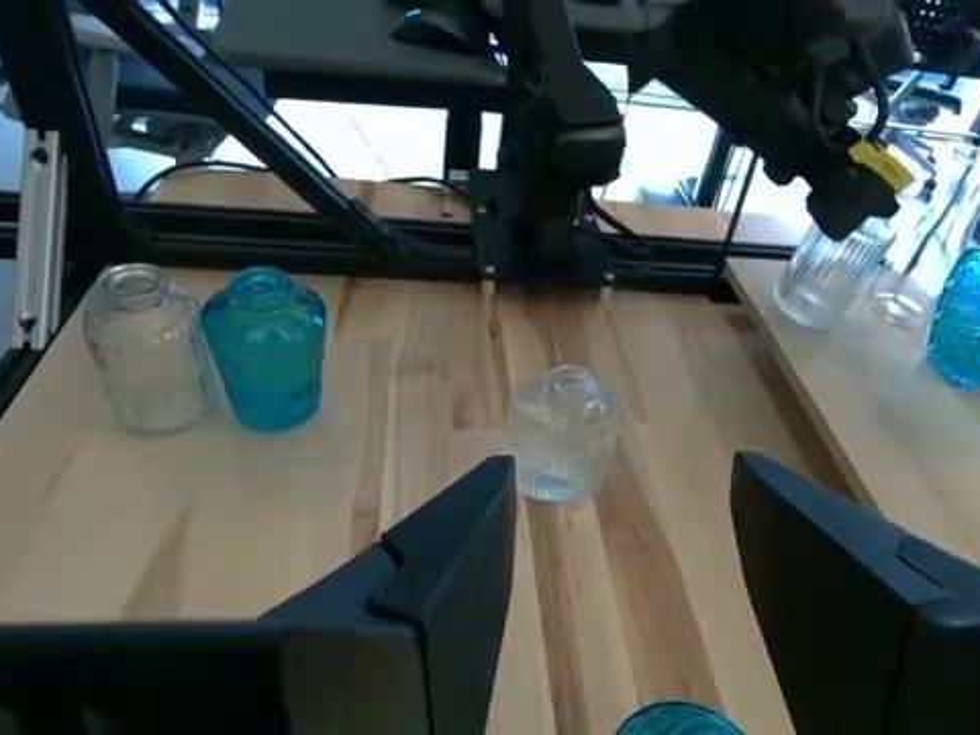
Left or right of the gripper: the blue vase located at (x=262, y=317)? Left
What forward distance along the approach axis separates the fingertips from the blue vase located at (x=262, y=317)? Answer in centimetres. ~27.0 cm
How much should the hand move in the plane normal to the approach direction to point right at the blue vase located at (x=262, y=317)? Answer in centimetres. 18.6 cm left; 5.0 cm down
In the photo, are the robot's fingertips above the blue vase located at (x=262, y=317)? No
